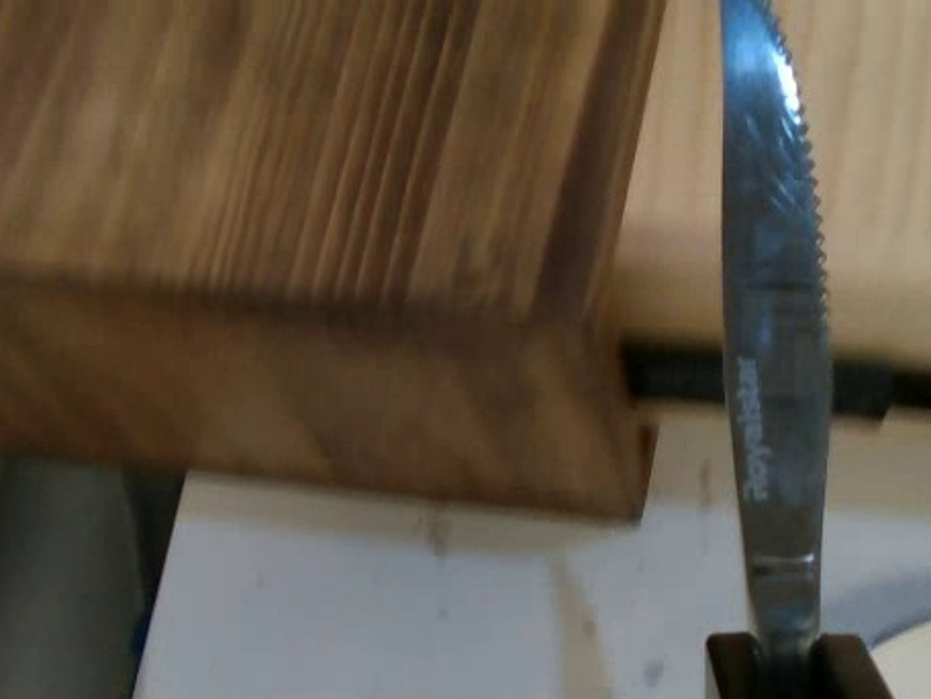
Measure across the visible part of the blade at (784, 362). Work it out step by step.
Real size ≈ 1.4 cm
Edge pixels: (725, 364), (829, 361)
Apparent size = √((829 − 725)² + (364 − 361)²) = 104 px
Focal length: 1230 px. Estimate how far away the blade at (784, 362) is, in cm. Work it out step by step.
Depth = focal length × real size ÷ apparent size = 1230 × 1.4 ÷ 104 = 16.6 cm
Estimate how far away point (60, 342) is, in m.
0.373
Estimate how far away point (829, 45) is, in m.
0.465
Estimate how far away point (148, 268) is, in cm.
34.0
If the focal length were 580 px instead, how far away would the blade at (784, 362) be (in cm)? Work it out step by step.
Depth = focal length × real size ÷ apparent size = 580 × 1.4 ÷ 104 = 7.8 cm
